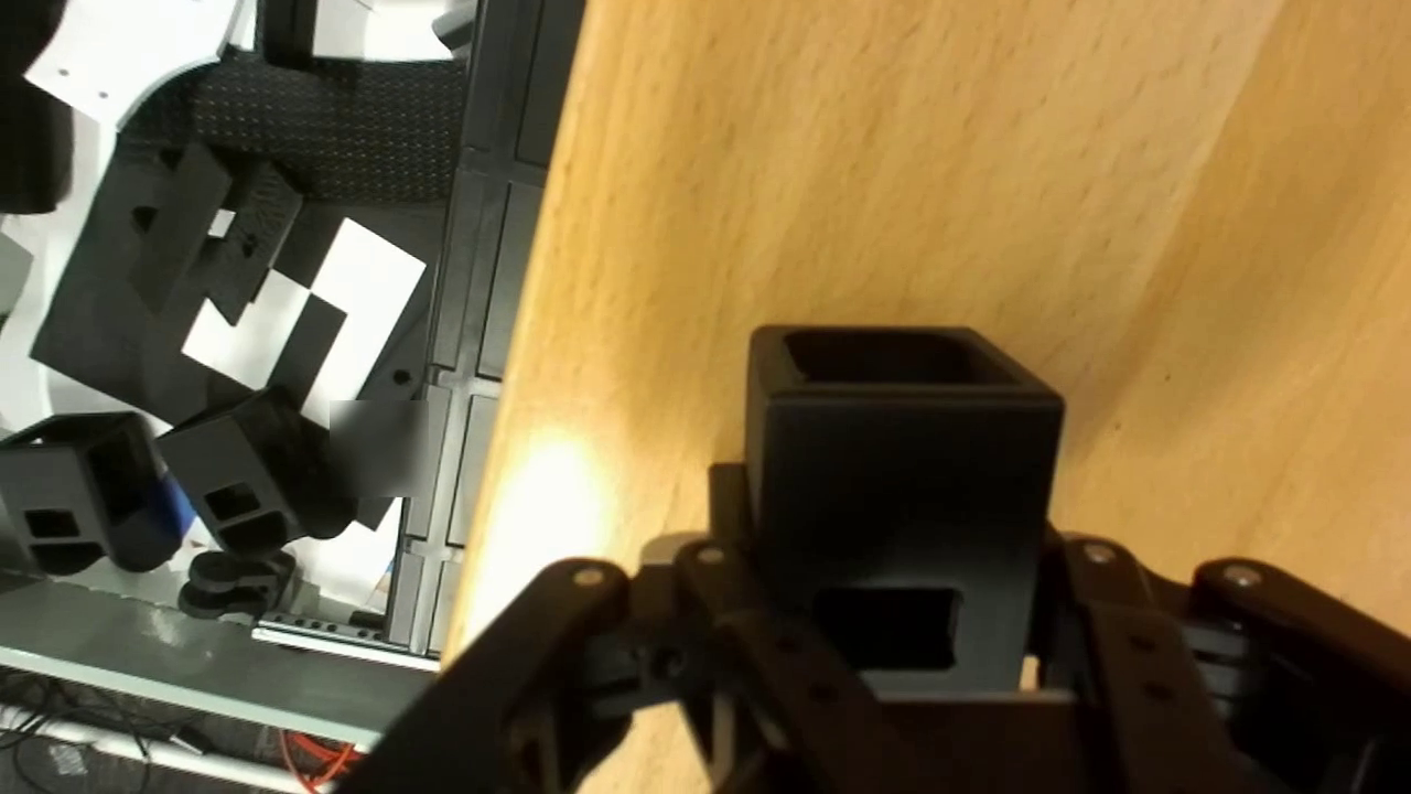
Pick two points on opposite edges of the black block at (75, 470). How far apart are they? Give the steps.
Actual size ≈ 7.3 cm
Edge pixels: (57, 417), (104, 554)
Size in pixels = sqrt((104 - 57)^2 + (554 - 417)^2) = 145 px
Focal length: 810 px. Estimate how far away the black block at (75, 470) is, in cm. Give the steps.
Distance from the camera = focal length * actual size / size in pixels = 810 * 7.3 / 145 = 40.8 cm
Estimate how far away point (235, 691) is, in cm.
41.6
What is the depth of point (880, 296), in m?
0.158
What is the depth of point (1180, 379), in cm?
16.4
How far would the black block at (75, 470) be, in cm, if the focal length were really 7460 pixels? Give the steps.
Distance from the camera = focal length * actual size / size in pixels = 7460 * 7.3 / 145 = 375.6 cm
